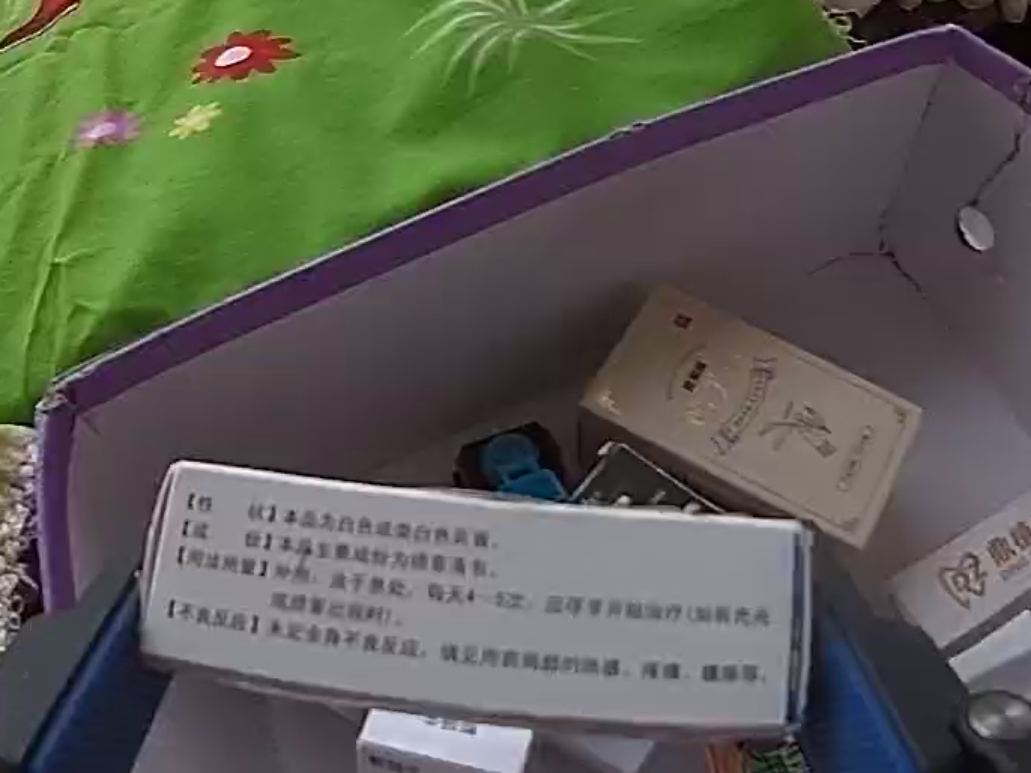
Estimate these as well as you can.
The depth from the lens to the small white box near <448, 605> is 4 in.
